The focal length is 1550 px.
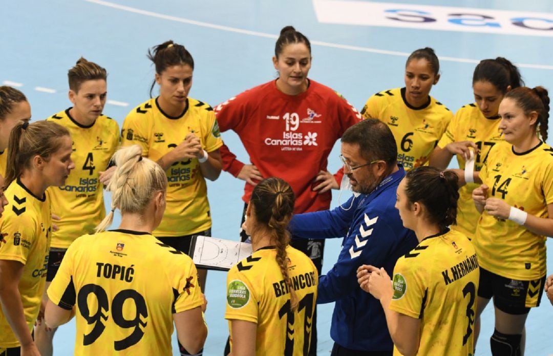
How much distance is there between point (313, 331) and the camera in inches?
453

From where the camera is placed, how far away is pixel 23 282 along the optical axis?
8.63 m

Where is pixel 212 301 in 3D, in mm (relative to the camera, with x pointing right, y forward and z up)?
(-572, 13781, -1103)

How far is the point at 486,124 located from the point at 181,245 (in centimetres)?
251

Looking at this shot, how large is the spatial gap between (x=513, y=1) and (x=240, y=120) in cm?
2358

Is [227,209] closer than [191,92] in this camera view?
Yes

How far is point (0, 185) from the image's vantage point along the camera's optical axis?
7895 mm

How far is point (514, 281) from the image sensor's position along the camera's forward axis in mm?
10555

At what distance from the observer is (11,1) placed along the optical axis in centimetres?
3008

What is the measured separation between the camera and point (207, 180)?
18078 mm

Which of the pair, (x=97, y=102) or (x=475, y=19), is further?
(x=475, y=19)

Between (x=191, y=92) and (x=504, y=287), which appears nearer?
(x=504, y=287)

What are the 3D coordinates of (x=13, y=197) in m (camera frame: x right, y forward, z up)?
(-1.41, 8.30, -0.11)

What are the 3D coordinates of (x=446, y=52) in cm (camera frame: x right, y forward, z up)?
(303, 2759, 224)

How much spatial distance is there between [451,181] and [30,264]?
2.40 m

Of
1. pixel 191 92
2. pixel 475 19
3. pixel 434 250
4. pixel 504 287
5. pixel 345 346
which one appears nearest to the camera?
pixel 434 250

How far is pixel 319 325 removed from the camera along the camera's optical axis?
43.4ft

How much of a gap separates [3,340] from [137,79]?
15.2 meters

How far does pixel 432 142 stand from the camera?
12.5m

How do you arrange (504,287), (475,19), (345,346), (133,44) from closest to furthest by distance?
(345,346)
(504,287)
(133,44)
(475,19)

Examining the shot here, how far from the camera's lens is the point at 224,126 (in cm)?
1221

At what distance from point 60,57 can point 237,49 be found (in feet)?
12.0

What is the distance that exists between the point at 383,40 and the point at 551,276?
2022 centimetres
